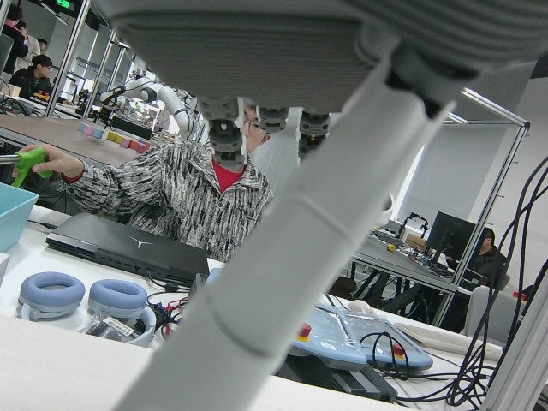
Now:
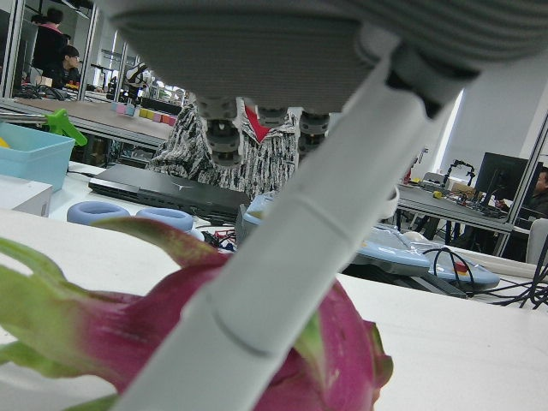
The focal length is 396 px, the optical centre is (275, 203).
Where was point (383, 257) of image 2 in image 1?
[323, 353]
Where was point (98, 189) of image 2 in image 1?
[55, 245]
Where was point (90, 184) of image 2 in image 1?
[48, 239]
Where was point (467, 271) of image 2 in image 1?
[403, 355]
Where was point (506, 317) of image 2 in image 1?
out of view
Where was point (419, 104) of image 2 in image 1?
on the gripper
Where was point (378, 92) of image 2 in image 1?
on the gripper
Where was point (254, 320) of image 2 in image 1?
moved
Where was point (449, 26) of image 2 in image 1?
on the gripper
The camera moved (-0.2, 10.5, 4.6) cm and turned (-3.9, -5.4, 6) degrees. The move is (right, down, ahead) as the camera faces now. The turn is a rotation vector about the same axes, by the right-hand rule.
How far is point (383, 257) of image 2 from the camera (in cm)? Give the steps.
Same point in image 1: (323, 353)
Lens distortion: small
Corrected for the turn = (323, 353) rotated by (3.9, 5.4, -6) degrees = (374, 318)
Parallax in y = 318 − 257 = 61 px
Pixels from centre = 318 − 203 = 115 px
Depth = (focal length × move down − pixels from centre × move ahead) / parallax = (396 × 10.5 − 115 × 4.6) / 61 = (4158 − 529) / 61 = 3629 / 61 = 59.5 cm
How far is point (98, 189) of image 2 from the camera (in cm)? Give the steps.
Same point in image 1: (55, 245)
Lens distortion: small
Corrected for the turn = (55, 245) rotated by (3.9, 5.4, -6) degrees = (107, 236)
Parallax in y = 236 − 189 = 47 px
Pixels from centre = 236 − 203 = 33 px
Depth = (focal length × move down − pixels from centre × move ahead) / parallax = (396 × 10.5 − 33 × 4.6) / 47 = (4158 − 151.8) / 47 = 4006.2 / 47 = 85.2 cm
